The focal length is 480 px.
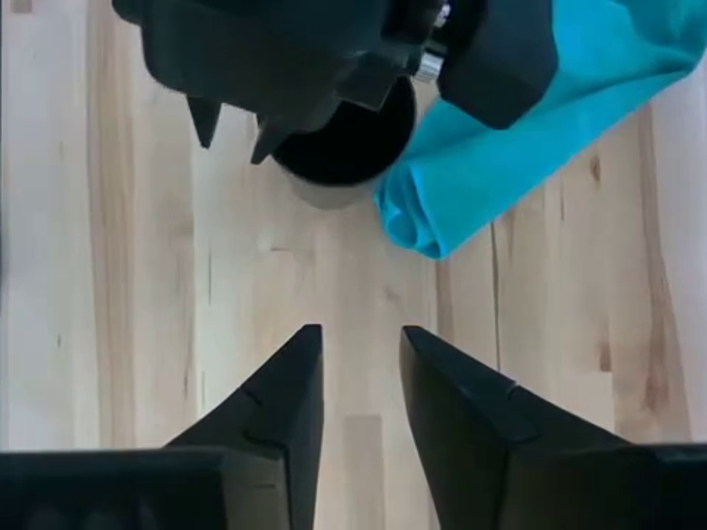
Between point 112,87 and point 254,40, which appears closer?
point 254,40

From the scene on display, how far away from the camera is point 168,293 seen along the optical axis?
13.58 inches

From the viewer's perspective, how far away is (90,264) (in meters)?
0.340

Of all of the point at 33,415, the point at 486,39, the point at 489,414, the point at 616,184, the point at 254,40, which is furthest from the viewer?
the point at 616,184

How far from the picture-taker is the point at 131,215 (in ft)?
1.131

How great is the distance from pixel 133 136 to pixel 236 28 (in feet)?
0.956

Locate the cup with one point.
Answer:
(342, 147)

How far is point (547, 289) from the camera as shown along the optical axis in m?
0.372

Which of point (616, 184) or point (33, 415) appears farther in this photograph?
point (616, 184)

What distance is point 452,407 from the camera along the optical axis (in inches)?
3.14

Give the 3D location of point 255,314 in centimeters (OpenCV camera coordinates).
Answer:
(-7.2, 3.6, 35.1)

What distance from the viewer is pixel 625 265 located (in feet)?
1.240

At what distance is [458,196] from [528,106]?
17.9 cm

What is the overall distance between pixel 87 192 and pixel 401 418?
11.23 inches

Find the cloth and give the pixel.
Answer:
[551,109]

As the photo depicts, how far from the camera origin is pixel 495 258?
36.9 centimetres

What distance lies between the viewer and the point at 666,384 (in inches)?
14.77

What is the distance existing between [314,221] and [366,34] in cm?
26.3

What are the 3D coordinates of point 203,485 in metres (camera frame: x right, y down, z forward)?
(-0.011, 0.016, 0.034)
